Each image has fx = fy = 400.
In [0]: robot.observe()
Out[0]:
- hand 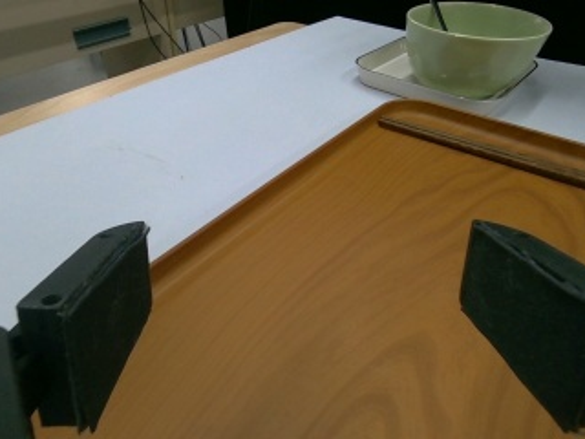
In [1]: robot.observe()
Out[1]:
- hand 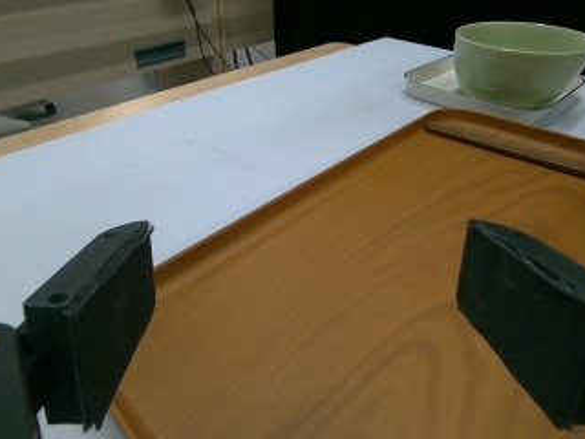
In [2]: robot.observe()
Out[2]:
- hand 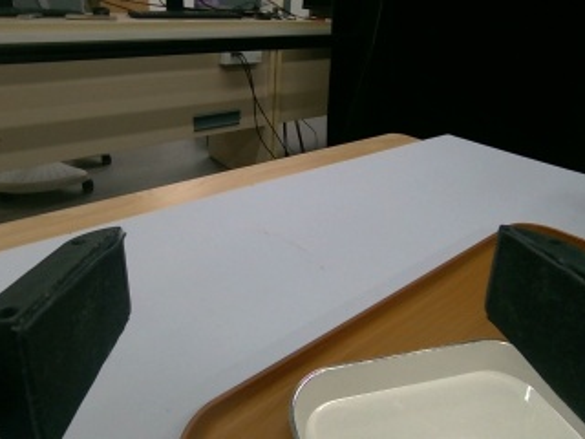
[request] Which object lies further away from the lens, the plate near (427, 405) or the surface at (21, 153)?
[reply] The surface at (21, 153)
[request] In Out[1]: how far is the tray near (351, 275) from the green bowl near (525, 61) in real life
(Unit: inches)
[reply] 10.7 inches
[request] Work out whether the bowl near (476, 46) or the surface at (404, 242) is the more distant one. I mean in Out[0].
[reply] The bowl near (476, 46)
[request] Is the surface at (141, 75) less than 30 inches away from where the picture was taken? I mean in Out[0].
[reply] Yes
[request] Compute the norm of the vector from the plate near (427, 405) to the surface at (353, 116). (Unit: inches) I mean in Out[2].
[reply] 55.3 inches
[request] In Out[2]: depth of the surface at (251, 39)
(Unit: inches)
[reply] 45.8 inches
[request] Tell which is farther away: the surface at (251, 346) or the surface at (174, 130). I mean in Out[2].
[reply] The surface at (174, 130)
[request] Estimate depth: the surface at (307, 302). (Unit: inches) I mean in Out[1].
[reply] 8.2 inches
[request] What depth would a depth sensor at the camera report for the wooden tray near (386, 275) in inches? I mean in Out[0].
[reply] 8.5 inches
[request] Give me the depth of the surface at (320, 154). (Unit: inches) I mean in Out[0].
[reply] 11.5 inches
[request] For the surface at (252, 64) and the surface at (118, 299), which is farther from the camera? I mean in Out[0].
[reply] The surface at (252, 64)
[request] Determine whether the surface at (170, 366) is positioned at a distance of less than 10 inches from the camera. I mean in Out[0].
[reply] Yes
